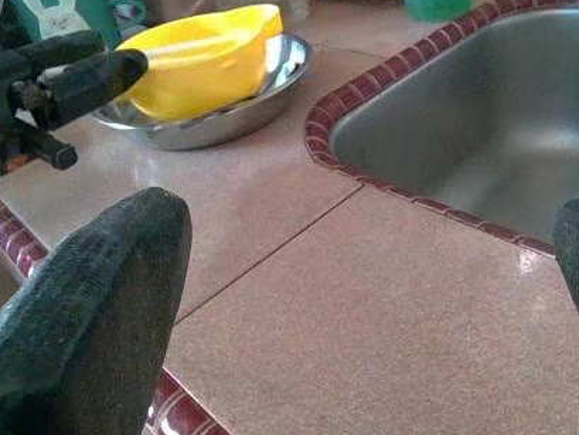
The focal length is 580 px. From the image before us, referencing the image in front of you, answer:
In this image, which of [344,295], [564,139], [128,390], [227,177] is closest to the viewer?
[128,390]

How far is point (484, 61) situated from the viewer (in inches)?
19.75

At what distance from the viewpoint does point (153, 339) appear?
84 mm

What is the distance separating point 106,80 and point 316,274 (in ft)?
0.558

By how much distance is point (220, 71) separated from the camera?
1.208 ft

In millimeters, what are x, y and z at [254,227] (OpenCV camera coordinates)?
(-18, 5, 302)

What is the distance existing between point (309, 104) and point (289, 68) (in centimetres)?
2.9

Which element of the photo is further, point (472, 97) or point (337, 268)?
point (472, 97)

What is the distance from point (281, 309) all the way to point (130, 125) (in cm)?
19.3

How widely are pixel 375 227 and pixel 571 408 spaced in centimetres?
12.3

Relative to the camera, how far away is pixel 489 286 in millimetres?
232

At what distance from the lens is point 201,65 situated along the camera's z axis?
36.3cm

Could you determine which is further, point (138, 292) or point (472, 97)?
point (472, 97)

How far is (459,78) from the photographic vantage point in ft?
1.598

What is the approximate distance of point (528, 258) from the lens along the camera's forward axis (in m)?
0.240

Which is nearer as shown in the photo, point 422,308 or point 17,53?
point 422,308

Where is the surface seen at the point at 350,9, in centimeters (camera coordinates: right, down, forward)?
(6.2, -21.1, 55.8)

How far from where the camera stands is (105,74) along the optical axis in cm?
32.6

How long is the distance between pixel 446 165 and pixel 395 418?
0.351 metres

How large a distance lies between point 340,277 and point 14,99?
18.4cm

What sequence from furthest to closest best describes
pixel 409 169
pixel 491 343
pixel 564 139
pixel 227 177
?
pixel 564 139
pixel 409 169
pixel 227 177
pixel 491 343

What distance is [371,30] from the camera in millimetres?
500

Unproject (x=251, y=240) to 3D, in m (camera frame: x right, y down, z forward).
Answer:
(-0.019, 0.011, 0.293)
